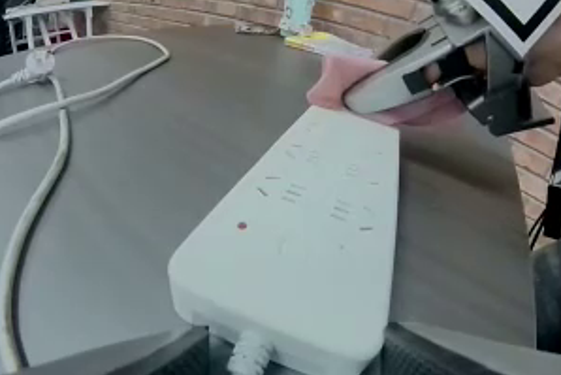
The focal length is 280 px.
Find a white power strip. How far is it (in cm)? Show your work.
Position in the image: (305, 215)
Edges: (225, 198), (392, 271)
Span in pixels = sqrt((392 - 225)^2 + (271 - 198)^2) = 182 px
Real span ≈ 8.1 cm
Depth = focal length * real span / span in pixels = 280 * 8.1 / 182 = 12.5 cm
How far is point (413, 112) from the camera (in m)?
0.240
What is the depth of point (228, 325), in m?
0.098
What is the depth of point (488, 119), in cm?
21.3
